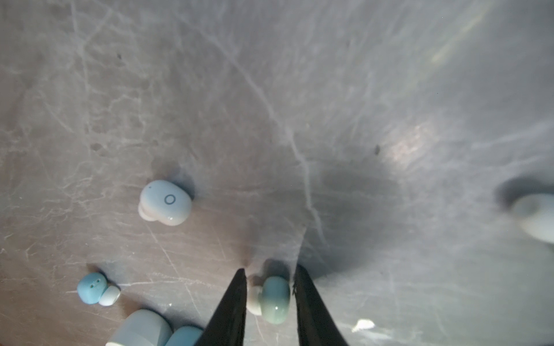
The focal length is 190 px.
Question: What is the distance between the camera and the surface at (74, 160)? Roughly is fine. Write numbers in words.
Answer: Ten centimetres.

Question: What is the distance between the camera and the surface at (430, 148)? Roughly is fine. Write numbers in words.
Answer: Six centimetres.

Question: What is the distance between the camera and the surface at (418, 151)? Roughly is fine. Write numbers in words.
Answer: Six centimetres.

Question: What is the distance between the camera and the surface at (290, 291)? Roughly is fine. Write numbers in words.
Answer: Ten centimetres.

